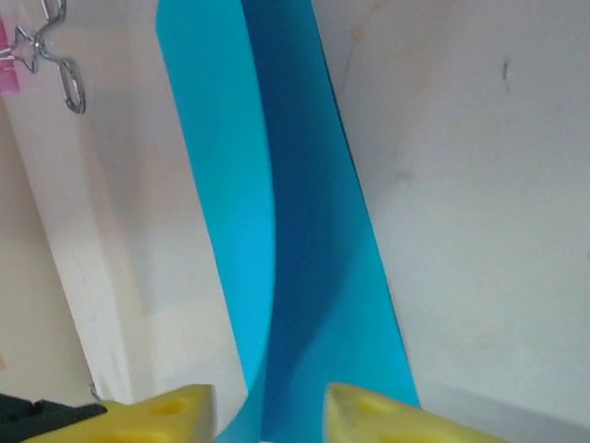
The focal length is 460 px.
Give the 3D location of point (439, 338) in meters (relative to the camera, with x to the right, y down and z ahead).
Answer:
(0.040, 0.032, 0.127)

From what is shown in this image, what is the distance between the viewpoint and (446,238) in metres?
0.118

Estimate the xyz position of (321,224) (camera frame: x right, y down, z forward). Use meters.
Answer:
(0.009, 0.001, 0.151)

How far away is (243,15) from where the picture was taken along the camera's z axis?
149 mm

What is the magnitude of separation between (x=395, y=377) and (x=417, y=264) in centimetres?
4.0

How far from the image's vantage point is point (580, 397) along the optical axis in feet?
0.331

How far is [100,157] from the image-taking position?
0.344m

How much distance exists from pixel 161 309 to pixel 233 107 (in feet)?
0.642

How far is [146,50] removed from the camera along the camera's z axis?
22.9 centimetres

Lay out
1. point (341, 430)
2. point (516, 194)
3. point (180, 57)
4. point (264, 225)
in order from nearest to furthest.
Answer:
point (341, 430) < point (516, 194) < point (264, 225) < point (180, 57)

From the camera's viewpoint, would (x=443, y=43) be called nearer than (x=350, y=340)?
Yes

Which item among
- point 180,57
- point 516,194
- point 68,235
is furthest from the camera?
point 68,235

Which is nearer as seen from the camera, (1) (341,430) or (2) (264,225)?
(1) (341,430)

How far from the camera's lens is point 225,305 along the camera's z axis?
9.04 inches

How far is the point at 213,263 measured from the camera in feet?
0.756

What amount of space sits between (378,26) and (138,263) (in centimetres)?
27.2

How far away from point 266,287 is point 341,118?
80mm

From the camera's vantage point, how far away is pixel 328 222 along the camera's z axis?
149 millimetres

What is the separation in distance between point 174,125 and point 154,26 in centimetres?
4.7

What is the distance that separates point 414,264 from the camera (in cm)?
12.8

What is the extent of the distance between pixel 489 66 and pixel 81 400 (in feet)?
2.640

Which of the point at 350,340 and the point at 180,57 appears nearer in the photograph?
the point at 350,340

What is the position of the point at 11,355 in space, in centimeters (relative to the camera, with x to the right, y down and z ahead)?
(-44.1, 20.8, 66.6)
